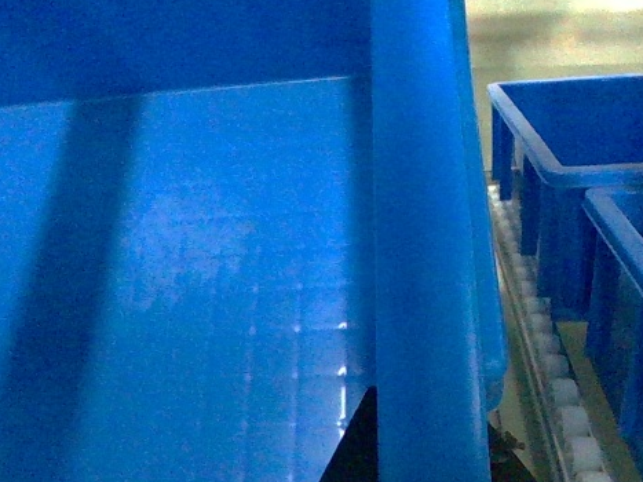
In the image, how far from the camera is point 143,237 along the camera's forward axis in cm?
28.5

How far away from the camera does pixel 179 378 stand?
24.9cm

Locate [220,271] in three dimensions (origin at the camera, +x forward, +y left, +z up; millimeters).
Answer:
(267, 47, -15)

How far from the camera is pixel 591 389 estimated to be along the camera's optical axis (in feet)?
1.588

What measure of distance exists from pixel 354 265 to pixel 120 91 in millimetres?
179

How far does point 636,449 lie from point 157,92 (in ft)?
1.367

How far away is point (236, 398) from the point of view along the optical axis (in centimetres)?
24.6

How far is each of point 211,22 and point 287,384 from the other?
18.8 cm

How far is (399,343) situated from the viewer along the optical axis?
80 mm

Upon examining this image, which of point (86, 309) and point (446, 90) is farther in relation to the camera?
point (86, 309)

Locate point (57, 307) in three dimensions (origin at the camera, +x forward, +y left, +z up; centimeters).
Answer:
(27.9, 12.9, -3.3)

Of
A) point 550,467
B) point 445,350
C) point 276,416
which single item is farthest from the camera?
point 550,467

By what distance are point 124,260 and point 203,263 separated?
0.042 metres

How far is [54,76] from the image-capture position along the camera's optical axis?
13.21 inches

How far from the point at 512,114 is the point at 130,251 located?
495 millimetres

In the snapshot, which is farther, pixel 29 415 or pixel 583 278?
pixel 583 278

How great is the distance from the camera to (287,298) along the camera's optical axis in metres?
0.262

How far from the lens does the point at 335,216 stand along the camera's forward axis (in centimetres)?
27.5

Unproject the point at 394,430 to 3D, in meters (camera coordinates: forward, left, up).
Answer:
(0.073, -0.010, -0.026)

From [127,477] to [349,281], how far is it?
0.131 metres

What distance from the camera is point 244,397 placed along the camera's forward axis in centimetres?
24.7

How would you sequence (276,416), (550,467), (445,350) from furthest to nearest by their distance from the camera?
1. (550,467)
2. (276,416)
3. (445,350)

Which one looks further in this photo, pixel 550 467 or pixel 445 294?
pixel 550 467
